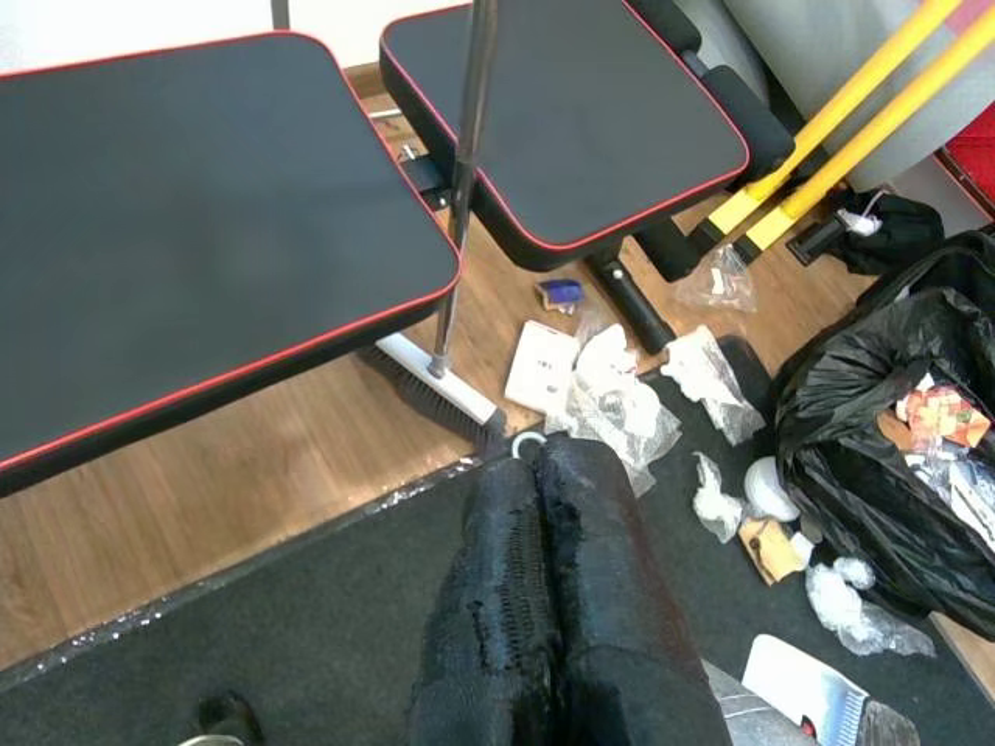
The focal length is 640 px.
Query: Is the thin metal pole located at (468,171) nearer the camera than the dark mat located at (235,655), or is it the reverse?
Result: thin metal pole
Query: How wide does the flat white packet located at (544,359) measure (cm)? Leave out the unit.
Result: 9.0
